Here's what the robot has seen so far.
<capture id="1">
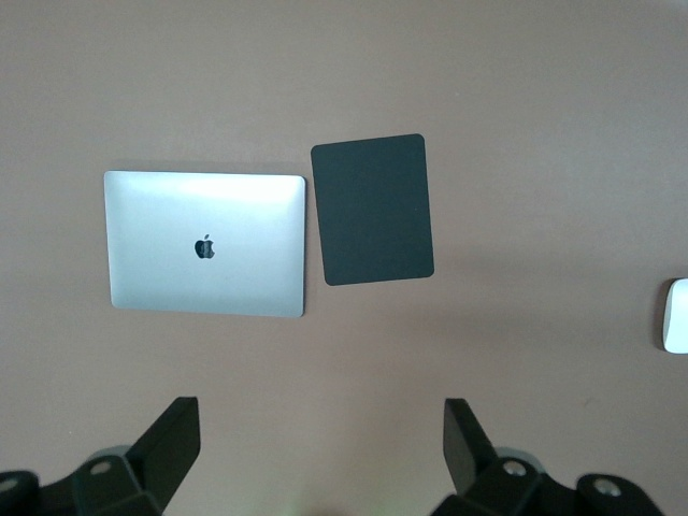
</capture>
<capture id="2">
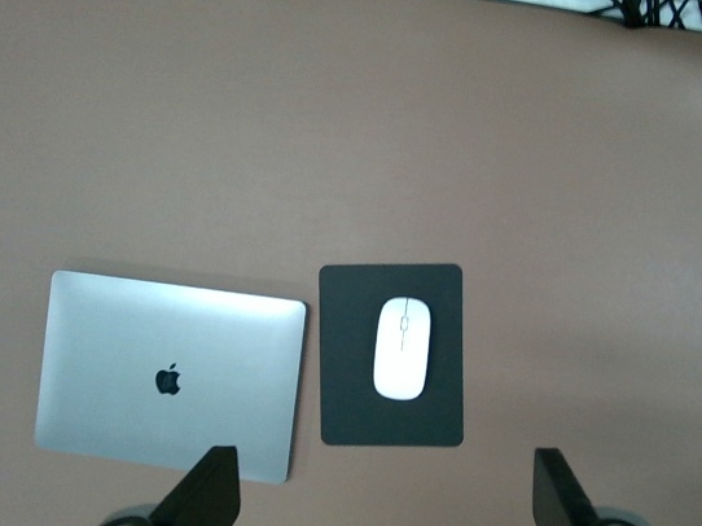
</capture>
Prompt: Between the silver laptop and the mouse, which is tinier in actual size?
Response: The mouse.

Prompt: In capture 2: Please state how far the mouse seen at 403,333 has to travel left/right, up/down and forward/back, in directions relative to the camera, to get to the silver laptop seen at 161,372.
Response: Left by 28.0 centimetres / down by 4.7 centimetres / forward by 2.1 centimetres.

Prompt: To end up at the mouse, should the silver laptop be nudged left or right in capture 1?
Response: Right.

